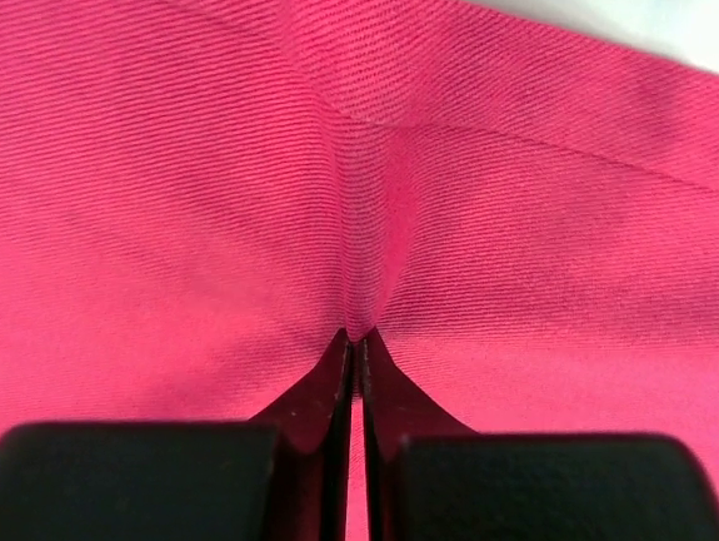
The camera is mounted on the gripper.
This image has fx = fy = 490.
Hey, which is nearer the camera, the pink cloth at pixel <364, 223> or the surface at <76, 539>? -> The surface at <76, 539>.
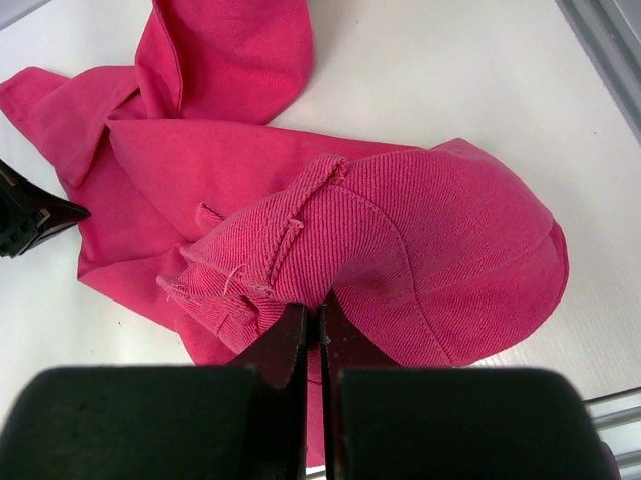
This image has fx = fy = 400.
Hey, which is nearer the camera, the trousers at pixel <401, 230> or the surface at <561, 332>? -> The trousers at pixel <401, 230>.
